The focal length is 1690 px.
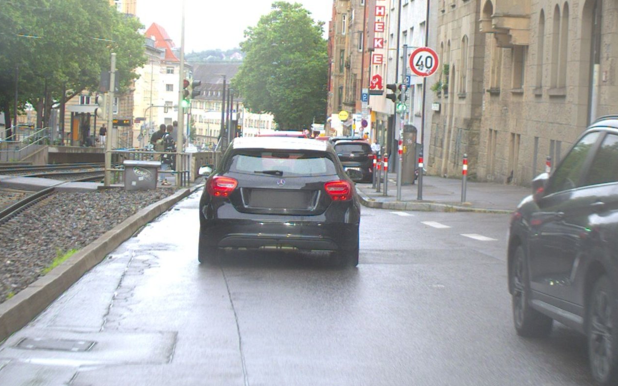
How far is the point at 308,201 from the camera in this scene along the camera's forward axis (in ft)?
57.9

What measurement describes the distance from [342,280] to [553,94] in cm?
2458

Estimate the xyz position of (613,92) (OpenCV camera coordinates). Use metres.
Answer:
(6.04, -1.98, 33.45)

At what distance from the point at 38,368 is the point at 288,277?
285 inches

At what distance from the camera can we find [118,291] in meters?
15.2

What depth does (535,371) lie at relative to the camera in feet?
35.7

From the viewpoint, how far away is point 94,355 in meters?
11.2

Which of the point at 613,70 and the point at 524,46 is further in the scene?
the point at 524,46

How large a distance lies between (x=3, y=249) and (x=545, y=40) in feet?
82.5

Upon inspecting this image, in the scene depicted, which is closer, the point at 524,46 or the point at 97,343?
the point at 97,343

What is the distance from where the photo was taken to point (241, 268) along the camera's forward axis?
17.8 meters

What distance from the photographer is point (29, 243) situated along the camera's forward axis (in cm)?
2105

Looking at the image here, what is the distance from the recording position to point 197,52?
43898mm

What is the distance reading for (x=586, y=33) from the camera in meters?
36.9

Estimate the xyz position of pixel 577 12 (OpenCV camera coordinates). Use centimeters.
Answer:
(610, -407, 3827)

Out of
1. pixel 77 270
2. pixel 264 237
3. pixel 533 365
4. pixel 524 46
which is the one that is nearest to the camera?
pixel 533 365

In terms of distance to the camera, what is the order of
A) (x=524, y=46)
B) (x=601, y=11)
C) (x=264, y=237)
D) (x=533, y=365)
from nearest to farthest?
(x=533, y=365) < (x=264, y=237) < (x=601, y=11) < (x=524, y=46)

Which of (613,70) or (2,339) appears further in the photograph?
(613,70)

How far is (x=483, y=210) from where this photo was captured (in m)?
29.7

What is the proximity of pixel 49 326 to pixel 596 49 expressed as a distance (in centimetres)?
2500

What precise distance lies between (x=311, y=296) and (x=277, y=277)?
7.33 feet

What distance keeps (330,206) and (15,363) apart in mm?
7422

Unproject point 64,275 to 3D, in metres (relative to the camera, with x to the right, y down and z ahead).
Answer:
(-2.20, 0.74, 15.17)
